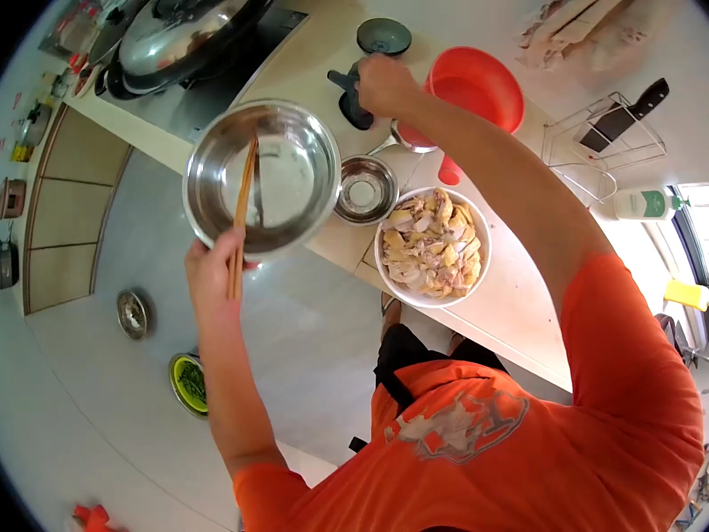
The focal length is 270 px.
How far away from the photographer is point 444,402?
33.9cm

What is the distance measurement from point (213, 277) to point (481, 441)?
1.119ft

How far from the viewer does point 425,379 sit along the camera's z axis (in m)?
0.45

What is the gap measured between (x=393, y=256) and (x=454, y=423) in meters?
0.30

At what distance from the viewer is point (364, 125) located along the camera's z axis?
1.625 ft

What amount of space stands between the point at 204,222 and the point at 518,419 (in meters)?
0.44

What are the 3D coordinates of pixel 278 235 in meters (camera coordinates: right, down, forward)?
(-0.116, -0.047, 0.400)

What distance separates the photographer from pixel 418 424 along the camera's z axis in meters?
0.31

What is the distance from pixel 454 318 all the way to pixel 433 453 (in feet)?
1.15

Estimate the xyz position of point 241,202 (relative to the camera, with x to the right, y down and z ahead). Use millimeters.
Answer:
(-150, -84, 334)

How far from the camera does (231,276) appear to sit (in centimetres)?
30.7

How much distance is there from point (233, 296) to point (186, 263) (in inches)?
3.22

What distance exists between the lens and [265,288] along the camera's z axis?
1.37 meters

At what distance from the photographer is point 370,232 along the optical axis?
52.6cm

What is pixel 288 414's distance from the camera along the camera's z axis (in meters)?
1.54

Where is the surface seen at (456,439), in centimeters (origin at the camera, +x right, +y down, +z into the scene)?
(11.3, 19.7, 24.7)

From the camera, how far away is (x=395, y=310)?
4.220 feet
